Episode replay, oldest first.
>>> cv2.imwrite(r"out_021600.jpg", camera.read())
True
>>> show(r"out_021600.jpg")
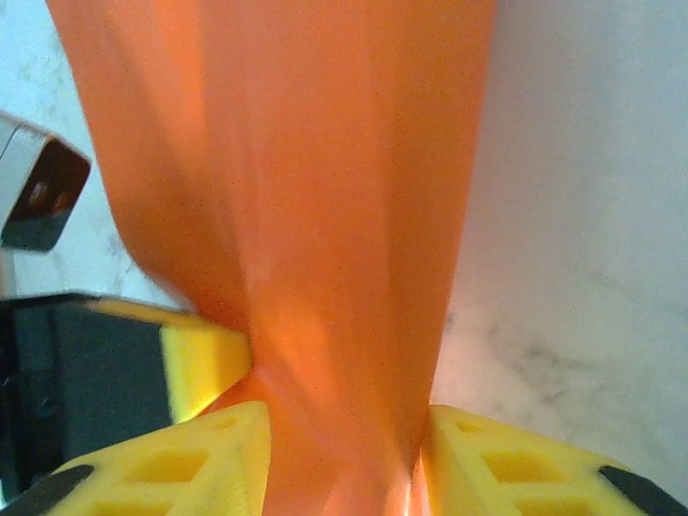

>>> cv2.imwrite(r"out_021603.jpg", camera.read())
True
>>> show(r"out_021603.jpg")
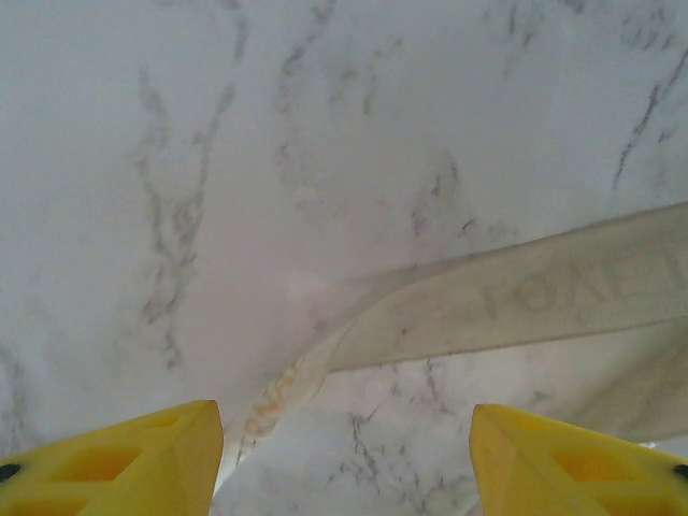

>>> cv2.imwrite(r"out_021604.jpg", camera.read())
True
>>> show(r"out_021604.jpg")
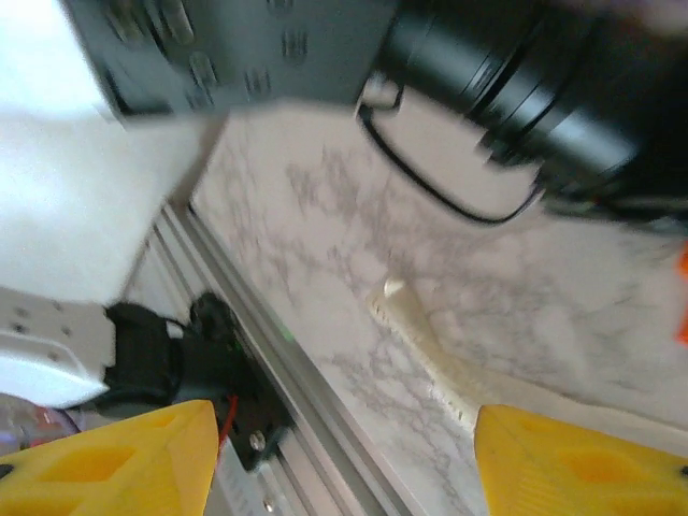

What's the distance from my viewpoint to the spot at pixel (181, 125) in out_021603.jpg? 111 mm
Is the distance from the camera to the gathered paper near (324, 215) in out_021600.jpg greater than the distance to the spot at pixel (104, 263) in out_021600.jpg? no
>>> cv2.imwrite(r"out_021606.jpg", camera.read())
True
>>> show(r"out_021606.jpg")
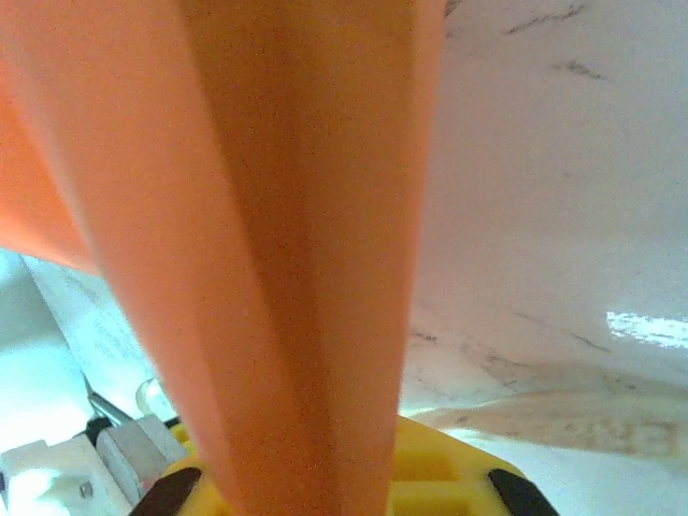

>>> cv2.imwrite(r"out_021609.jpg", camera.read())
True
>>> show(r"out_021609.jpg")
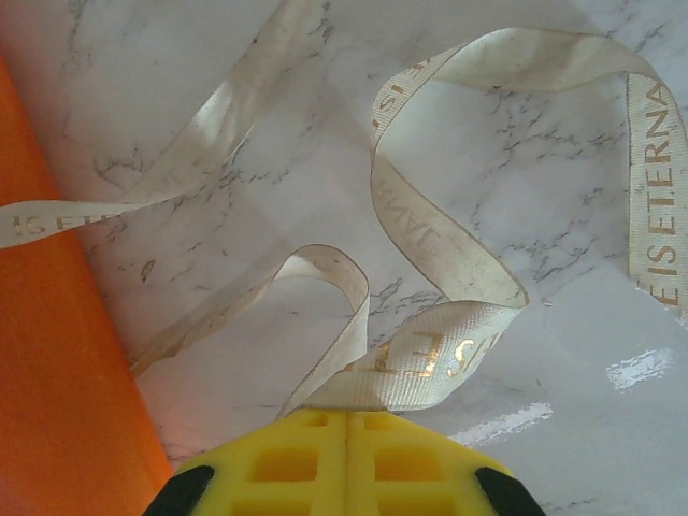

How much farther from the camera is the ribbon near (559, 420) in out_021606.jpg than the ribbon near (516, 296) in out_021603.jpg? 28 mm
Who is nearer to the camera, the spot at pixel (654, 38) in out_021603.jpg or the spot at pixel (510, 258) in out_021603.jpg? the spot at pixel (654, 38) in out_021603.jpg
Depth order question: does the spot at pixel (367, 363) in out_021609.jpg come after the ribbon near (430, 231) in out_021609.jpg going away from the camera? no
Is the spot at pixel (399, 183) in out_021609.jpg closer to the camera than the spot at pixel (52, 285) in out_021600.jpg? yes
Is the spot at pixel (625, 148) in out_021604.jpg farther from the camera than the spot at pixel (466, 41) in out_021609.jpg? no
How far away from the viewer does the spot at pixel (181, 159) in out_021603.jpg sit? 116 mm
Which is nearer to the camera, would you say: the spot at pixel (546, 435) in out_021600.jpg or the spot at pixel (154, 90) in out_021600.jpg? the spot at pixel (546, 435) in out_021600.jpg
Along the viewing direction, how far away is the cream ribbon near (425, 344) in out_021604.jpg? 286 mm
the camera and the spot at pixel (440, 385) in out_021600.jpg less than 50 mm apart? no
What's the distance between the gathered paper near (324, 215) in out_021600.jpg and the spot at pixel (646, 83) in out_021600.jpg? 81 mm
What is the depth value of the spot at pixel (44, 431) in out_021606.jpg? 677 mm
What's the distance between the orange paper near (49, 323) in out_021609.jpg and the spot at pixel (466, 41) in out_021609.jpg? 224 mm
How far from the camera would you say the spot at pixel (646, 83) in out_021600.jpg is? 74 mm
